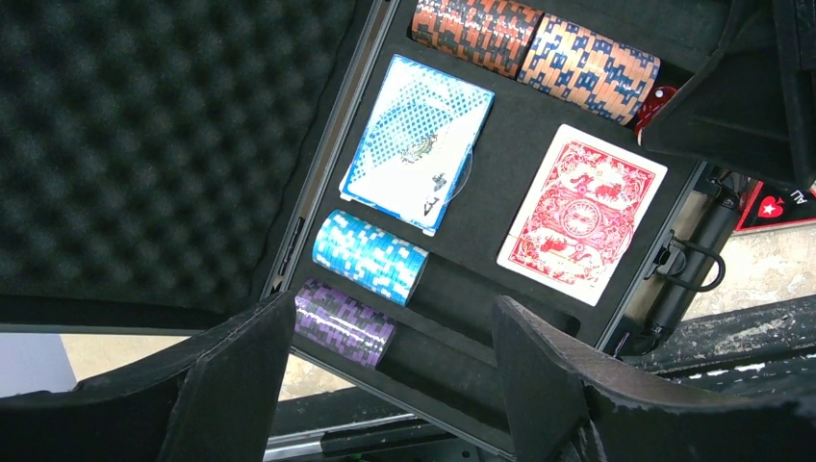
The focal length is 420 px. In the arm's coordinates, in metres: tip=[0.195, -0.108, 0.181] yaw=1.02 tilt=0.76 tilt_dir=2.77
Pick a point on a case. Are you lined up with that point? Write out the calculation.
Case: pixel (185, 106)
Where the gripper would land if lowered straight down: (432, 253)
Gap right in the picture ~ -0.136 m
Gap up in the picture ~ 0.086 m
Picture right, in the arm's axes = (cos(yaw), sin(yaw)) = (cos(1.02), sin(1.02)) = (0.523, 0.852)
Picture up, in the arm's axes = (-sin(yaw), cos(yaw)) = (-0.852, 0.523)
Move = gap right * picture right + gap up * picture up = -0.136 * (0.523, 0.852) + 0.086 * (-0.852, 0.523) = (-0.144, -0.071) m
Goal = tip + move = (0.195, -0.108) + (-0.144, -0.071) = (0.051, -0.179) m
Length of the move = sqrt((-0.144)**2 + (-0.071)**2) = 0.161 m
Lined up (within 0.02 m)? 0.161 >= 0.02, so no
